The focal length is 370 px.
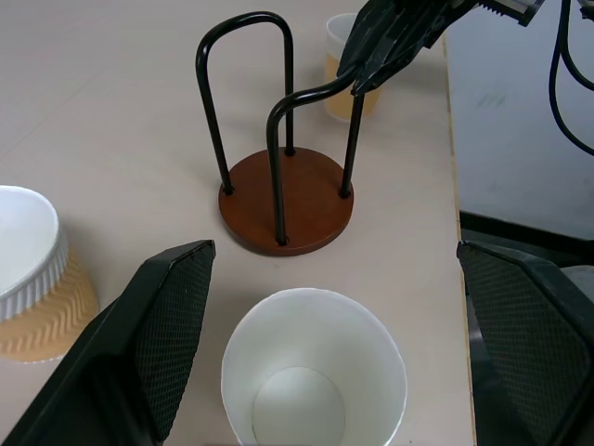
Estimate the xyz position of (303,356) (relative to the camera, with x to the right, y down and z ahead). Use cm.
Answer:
(0.3, 7.3, 20.1)

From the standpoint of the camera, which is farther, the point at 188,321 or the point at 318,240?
the point at 318,240

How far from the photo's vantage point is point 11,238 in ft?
0.575

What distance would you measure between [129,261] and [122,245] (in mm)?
16

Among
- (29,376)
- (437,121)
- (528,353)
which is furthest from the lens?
(437,121)

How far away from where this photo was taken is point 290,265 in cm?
27.0

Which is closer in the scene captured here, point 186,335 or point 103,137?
point 186,335

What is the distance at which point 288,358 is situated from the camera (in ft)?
0.668

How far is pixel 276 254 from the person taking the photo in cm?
26.9

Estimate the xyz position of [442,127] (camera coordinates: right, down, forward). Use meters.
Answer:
(0.150, -0.100, 0.378)

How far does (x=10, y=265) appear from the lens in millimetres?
163

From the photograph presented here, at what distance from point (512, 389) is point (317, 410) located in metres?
0.150

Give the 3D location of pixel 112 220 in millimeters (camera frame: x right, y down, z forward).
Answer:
(-143, -3, 282)

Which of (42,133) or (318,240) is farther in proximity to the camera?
(42,133)

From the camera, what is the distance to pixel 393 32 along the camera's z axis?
0.169 meters

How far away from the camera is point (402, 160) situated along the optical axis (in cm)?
34.4

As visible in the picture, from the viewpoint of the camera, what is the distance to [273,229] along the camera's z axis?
277 millimetres

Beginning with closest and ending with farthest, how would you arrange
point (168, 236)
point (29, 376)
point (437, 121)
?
point (29, 376), point (168, 236), point (437, 121)

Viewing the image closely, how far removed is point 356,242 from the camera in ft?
0.938

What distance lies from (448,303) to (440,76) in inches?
11.64

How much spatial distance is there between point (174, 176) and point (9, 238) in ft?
0.488

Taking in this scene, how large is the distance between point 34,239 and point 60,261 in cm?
1.6

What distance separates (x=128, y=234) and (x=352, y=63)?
20.4 cm
